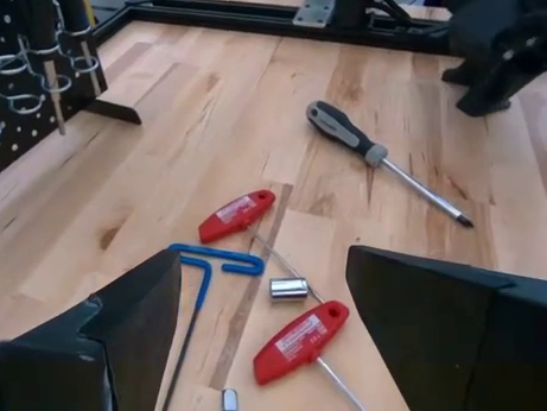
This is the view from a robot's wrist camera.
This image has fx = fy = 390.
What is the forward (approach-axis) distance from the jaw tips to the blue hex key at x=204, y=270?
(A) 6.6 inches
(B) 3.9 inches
(A) 6.6 inches
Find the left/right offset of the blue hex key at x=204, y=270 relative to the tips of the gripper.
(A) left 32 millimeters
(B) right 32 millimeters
(A) left 32 millimeters
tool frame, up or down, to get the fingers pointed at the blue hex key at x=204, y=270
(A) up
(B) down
(B) down
